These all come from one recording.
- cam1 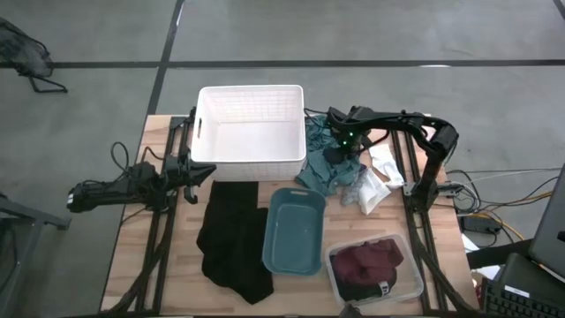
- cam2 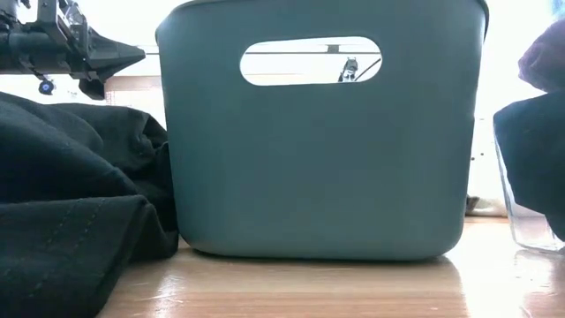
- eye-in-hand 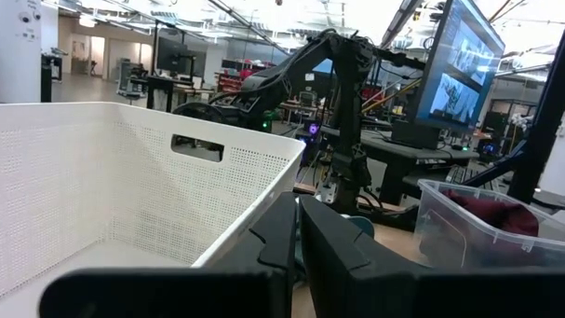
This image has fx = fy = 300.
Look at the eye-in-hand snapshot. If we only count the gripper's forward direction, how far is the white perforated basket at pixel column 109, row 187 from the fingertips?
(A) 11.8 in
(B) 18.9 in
A
